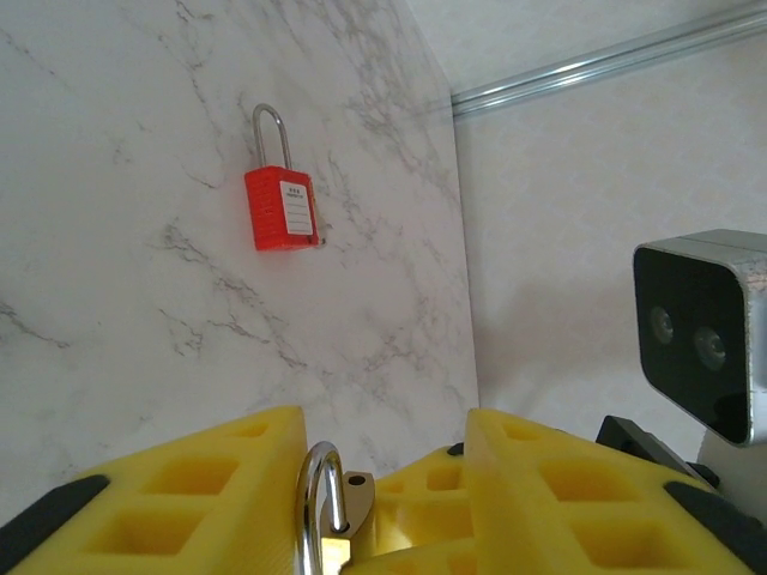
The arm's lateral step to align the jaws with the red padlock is 6.1 centimeters to the left.
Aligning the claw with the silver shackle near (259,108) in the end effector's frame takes 7.7 centimeters to the left and 2.8 centimeters up.
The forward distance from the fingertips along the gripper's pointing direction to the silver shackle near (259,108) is 22.1 centimeters.
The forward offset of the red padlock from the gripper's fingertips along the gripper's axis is 18.4 centimeters.
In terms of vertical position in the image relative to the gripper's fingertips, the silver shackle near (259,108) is further up.
